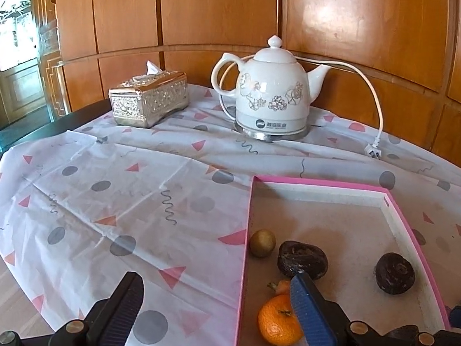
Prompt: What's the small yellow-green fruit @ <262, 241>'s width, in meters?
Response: approximately 0.025 m

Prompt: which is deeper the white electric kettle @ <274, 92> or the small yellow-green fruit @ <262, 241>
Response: the white electric kettle

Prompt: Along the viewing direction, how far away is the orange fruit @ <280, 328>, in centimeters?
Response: approximately 15.3 cm

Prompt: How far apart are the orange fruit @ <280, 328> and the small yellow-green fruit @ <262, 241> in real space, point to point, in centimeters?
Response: approximately 9.2 cm

